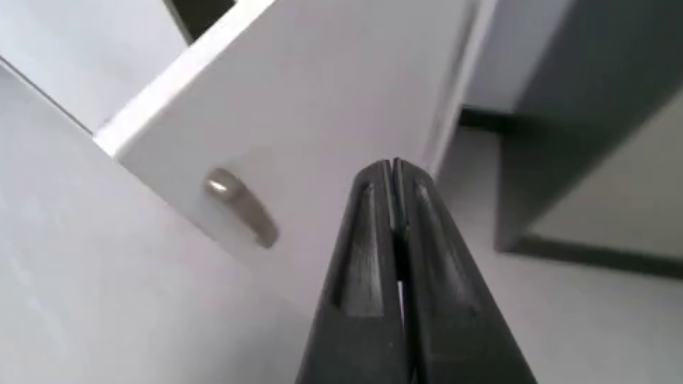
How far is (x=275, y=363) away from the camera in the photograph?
88.3cm

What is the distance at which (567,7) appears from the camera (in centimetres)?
70.0

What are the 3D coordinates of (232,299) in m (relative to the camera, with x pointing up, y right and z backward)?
(-0.216, -0.219, -0.924)

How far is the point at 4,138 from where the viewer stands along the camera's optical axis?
1.099 m

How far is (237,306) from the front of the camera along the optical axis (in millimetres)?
919

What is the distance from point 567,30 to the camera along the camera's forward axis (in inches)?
27.28

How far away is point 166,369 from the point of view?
882 millimetres

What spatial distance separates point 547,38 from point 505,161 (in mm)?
287

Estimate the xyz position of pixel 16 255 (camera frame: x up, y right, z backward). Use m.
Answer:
(-0.136, -0.687, -0.987)

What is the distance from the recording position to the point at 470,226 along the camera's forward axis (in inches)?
38.91

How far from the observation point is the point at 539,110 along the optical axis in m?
0.784
